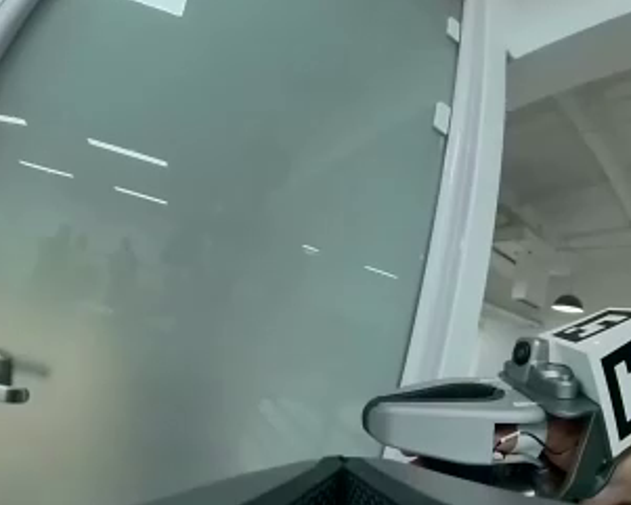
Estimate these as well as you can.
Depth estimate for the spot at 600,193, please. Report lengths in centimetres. Around 299.8 centimetres.
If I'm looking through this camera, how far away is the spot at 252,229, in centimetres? It's about 52.7 centimetres away.
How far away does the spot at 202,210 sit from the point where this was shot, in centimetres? I'd estimate 49.6 centimetres.
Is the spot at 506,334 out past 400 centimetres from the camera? yes
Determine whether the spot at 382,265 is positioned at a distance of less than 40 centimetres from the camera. no
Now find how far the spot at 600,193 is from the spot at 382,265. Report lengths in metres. They're about 4.120 metres apart.
